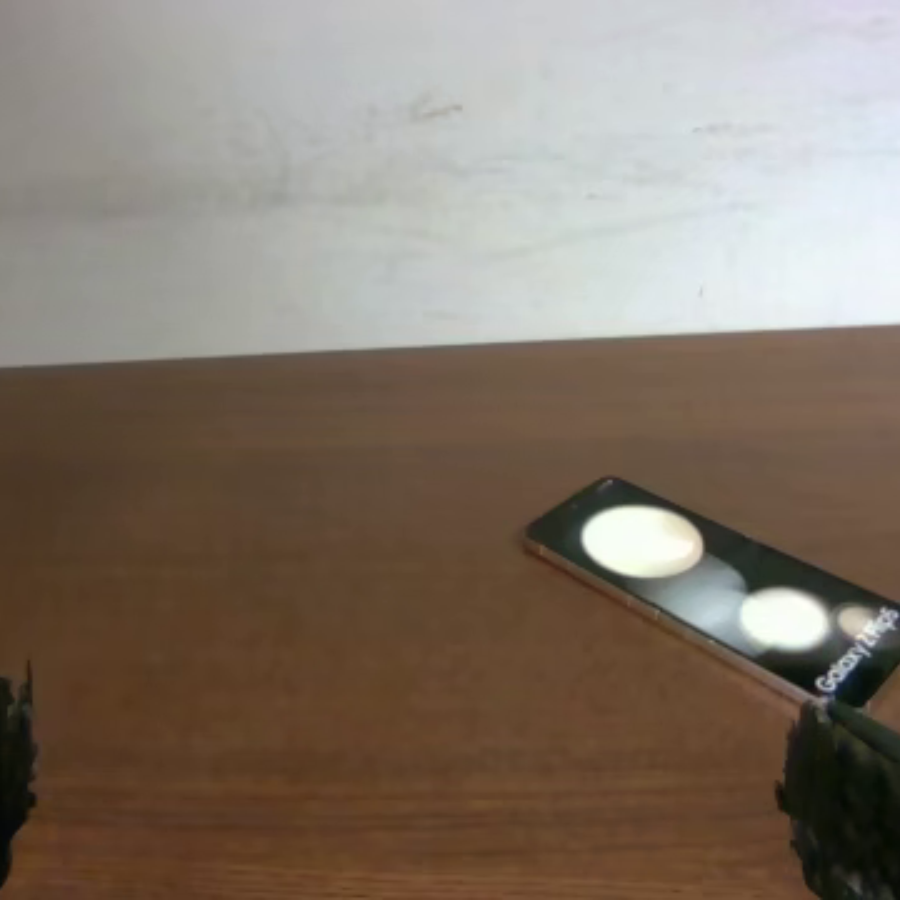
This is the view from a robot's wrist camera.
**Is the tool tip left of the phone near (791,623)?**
yes

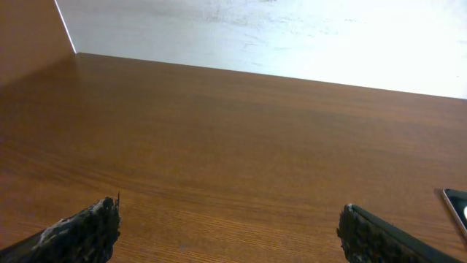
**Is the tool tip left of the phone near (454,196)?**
yes

